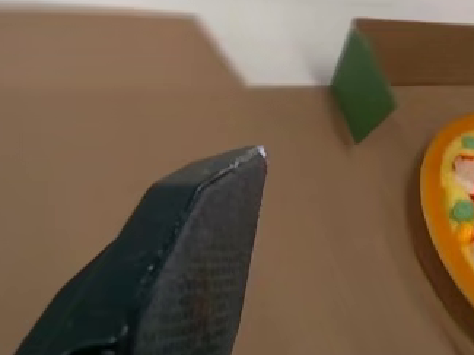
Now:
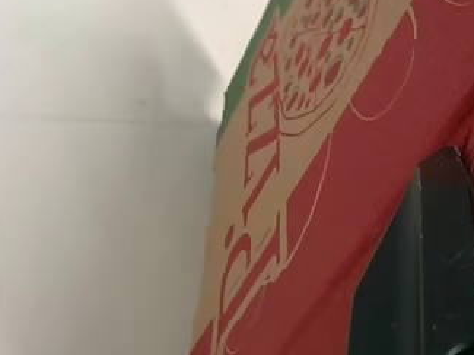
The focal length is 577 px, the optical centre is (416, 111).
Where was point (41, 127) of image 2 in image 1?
out of view
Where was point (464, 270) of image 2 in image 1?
on the gripper
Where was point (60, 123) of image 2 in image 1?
out of view
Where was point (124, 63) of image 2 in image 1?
out of view
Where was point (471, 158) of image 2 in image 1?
on the gripper
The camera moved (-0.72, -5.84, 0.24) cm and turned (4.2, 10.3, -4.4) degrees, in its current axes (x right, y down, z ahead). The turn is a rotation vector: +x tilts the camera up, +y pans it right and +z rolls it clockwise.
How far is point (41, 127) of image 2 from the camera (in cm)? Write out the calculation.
Same point in image 1: out of view, so can't triangulate
Estimated depth: about 27.4 cm
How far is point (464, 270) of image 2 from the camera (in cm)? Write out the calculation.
Same point in image 1: it moves with the camera, so can't triangulate
Estimated depth: about 6.3 cm
